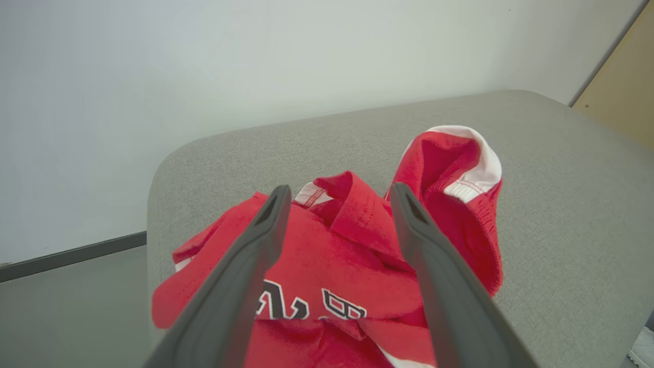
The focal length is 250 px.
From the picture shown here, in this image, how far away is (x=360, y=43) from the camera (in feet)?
1.55

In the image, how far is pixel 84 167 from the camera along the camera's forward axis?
1.529 feet

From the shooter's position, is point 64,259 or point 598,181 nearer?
point 598,181

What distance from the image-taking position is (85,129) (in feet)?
1.37

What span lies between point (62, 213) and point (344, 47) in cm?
68.4

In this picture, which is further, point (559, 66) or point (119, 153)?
point (559, 66)

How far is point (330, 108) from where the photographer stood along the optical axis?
0.56 m

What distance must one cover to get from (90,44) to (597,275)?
72.0 centimetres

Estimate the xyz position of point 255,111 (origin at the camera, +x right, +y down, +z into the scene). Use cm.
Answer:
(-14.1, -14.3, 50.6)

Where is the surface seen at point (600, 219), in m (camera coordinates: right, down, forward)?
(0.389, 0.050, 0.340)

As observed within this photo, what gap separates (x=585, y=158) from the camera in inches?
16.81

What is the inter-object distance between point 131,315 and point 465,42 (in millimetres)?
874

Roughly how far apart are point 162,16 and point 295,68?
214 millimetres

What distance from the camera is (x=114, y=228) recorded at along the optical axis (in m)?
0.58

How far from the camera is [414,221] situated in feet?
0.28

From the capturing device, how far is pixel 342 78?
0.52m

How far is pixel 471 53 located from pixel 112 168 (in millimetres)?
814

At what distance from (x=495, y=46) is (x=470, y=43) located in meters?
0.09

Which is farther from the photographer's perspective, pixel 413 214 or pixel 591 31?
pixel 591 31

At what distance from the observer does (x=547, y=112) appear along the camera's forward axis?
0.55 m

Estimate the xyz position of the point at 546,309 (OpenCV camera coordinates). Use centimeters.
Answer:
(22.5, 12.9, 24.8)

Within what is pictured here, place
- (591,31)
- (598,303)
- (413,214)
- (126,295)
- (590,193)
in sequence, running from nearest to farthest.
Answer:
1. (413,214)
2. (598,303)
3. (590,193)
4. (126,295)
5. (591,31)

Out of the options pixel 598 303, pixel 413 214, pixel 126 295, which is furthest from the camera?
pixel 126 295
